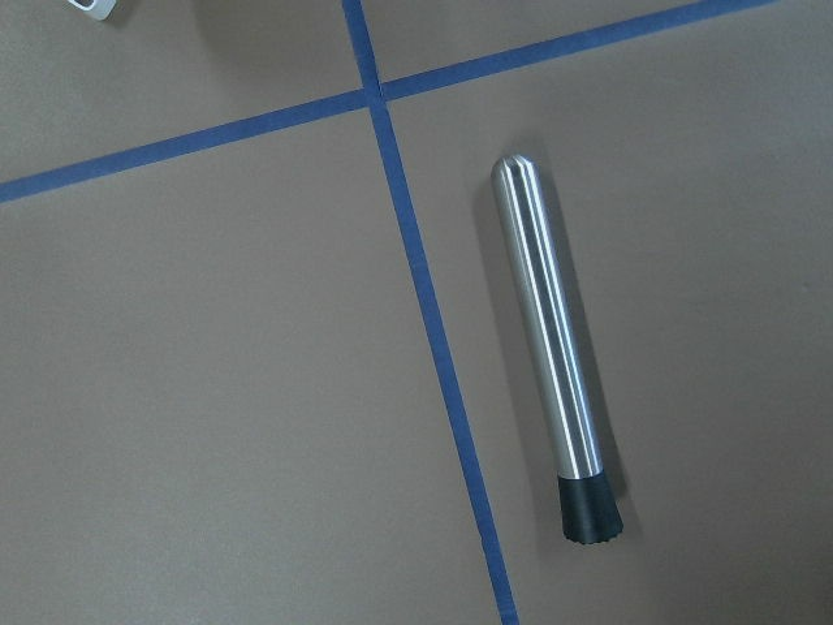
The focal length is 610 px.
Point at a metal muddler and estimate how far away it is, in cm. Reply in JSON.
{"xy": [591, 517], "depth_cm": 32.0}
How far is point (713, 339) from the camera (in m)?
0.34
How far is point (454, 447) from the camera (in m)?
0.34
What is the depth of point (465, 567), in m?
0.35
